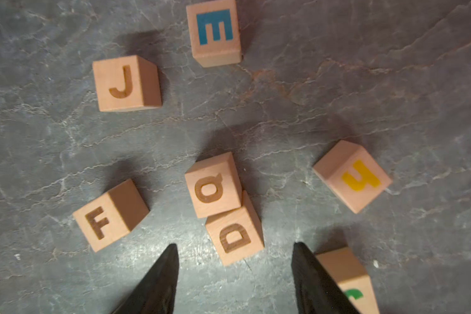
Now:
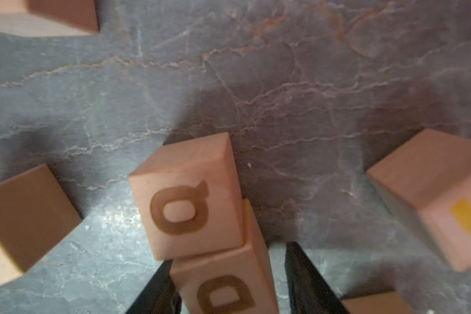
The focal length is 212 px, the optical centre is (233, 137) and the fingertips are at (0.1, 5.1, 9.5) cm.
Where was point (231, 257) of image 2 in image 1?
[235, 213]
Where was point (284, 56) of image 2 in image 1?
[257, 109]
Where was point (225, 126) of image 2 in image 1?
[229, 148]
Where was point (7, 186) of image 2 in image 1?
[121, 186]
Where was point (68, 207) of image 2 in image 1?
[142, 203]
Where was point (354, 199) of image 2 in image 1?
[308, 186]
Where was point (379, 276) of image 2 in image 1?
[334, 236]
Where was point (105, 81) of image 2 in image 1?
[164, 129]
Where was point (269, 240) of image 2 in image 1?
[261, 216]
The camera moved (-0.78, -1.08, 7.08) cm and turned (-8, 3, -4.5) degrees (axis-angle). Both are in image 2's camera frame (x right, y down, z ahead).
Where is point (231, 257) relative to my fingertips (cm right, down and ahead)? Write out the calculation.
In image 1: (235, 213)
Lens distortion: small
Without the rotation = (235, 213) rotated by (8, -3, 4.5) degrees = (219, 181)
Parallax in y = 181 − 257 = -76 px
Pixels from centre = 181 − 137 = 44 px
Depth = (focal length × move down − pixels from centre × move ahead) ÷ parallax = (212 × (-1.08) − 44 × 7.08) ÷ (-76) = (-228.96 − 311.52) ÷ (-76) = -540.48 ÷ (-76) = 7.1 cm
Right of the camera ≈ -0.1 cm
Down from the camera ≈ 3.8 cm
Offset = (right, down, depth) − fingertips = (-0.1, 3.8, 7.1) − (0.1, 5.1, 9.5) = (-0.2, -1.3, -2.4) cm
Would closing now pinch that exact spot? no
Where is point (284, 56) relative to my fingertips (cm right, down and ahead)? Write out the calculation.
In image 1: (257, 109)
Lens distortion: small
Without the rotation = (257, 109) rotated by (8, -3, 4.5) degrees = (250, 80)
Parallax in x = 250 − 284 = -34 px
Pixels from centre = 250 − 233 = 17 px
Depth = (focal length × move right − pixels from centre × move ahead) ÷ parallax = (212 × (-0.78) − 17 × 7.08) ÷ (-34) = (-165.36 − 120.36) ÷ (-34) = -285.72 ÷ (-34) = 8.4 cm
Right of the camera ≈ 2.0 cm
Down from the camera ≈ -3.0 cm
Offset = (right, down, depth) − fingertips = (2.0, -3.0, 8.4) − (0.1, 5.1, 9.5) = (1.9, -8.1, -1.1) cm
Would closing now pinch that exact spot? no
